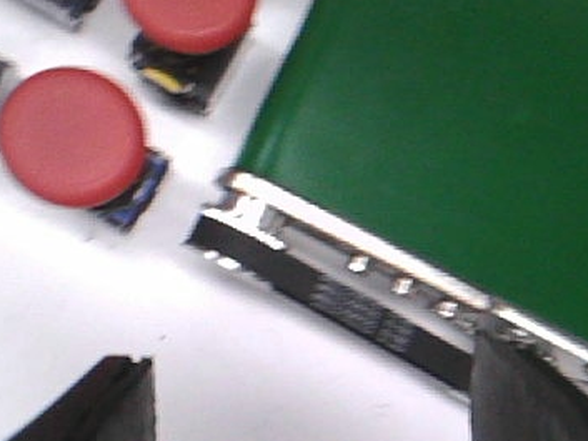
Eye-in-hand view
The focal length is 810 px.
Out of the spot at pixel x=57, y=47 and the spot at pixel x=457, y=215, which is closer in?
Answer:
The spot at pixel x=457, y=215.
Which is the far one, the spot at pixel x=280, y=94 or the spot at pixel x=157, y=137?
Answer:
The spot at pixel x=157, y=137.
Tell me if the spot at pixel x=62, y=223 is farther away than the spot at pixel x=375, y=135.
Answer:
Yes.
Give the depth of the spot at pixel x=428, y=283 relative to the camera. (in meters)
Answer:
0.223 m.
